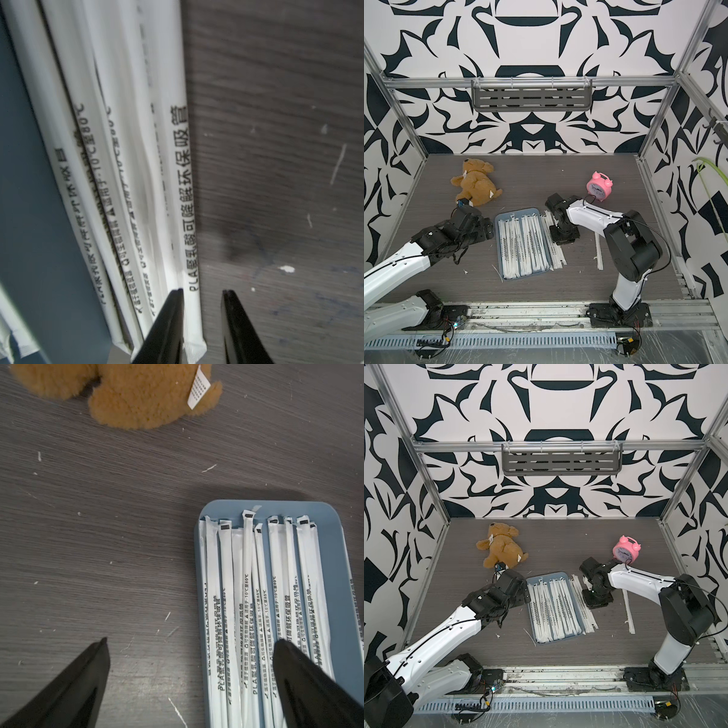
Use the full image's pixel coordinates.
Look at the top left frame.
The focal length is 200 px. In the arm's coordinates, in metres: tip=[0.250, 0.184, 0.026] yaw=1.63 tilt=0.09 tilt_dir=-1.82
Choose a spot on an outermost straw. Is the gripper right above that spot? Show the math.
Outermost straw: pixel (187, 189)
Spot straight below the gripper: (213, 267)
Gap right in the picture ≈ -0.011 m
Gap up in the picture ≈ 0.046 m
Picture right, in the arm's axes = (cos(yaw), sin(yaw)) = (cos(1.63), sin(1.63)) = (-0.059, 0.998)
Picture up, in the arm's axes = (-sin(yaw), cos(yaw)) = (-0.998, -0.059)
Move = gap right · picture right + gap up · picture up = -0.011 · (-0.059, 0.998) + 0.046 · (-0.998, -0.059) = (-0.045, -0.014) m
Goal = tip + move = (0.250, 0.184) + (-0.045, -0.014) = (0.205, 0.170) m
Distance to move = √((-0.045)² + (-0.014)²) = 0.047 m
Lined up (within 0.02 m)? 0.047 ≥ 0.02, so no
